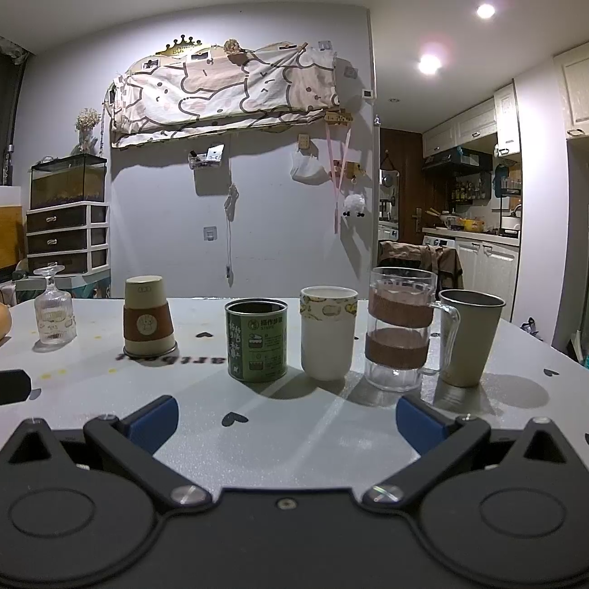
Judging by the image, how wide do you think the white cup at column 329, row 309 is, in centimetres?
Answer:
From the image, the width of the white cup at column 329, row 309 is estimated at 5.7 centimetres.
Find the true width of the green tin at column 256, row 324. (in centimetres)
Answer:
Measured across, the green tin at column 256, row 324 comes to 6.6 centimetres.
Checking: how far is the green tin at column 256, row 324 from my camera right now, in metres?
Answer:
Measured from the camera, the green tin at column 256, row 324 is 0.356 metres away.
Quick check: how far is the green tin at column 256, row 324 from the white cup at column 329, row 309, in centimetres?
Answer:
The green tin at column 256, row 324 and the white cup at column 329, row 309 are 7.8 centimetres apart.
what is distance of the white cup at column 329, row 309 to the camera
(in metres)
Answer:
The white cup at column 329, row 309 is at a depth of 0.343 metres.
